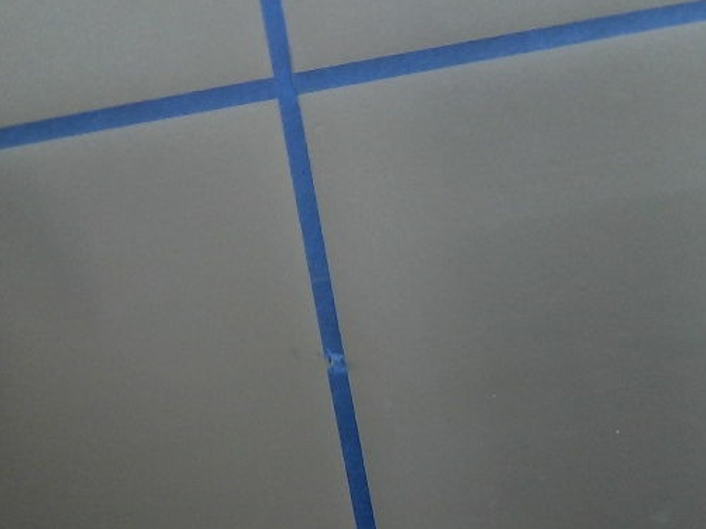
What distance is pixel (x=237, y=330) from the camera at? 13 inches
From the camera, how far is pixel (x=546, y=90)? 12 inches
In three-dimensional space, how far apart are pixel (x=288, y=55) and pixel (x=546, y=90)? 5 inches
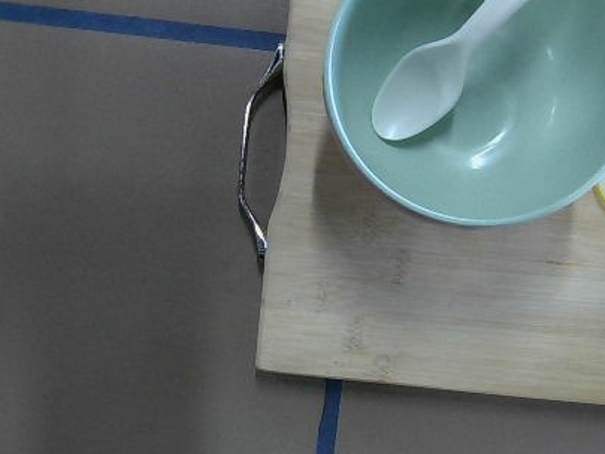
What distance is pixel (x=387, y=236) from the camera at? 14 inches
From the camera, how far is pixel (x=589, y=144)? 12 inches
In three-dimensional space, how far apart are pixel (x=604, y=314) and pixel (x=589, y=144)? 4 inches
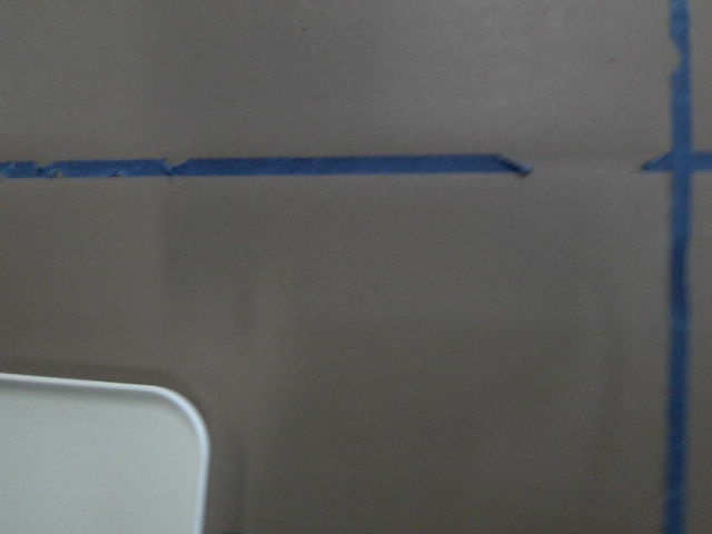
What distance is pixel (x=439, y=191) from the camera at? 10 inches
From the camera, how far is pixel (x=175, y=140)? 11 inches
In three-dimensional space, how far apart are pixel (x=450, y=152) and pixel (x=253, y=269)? 5 inches
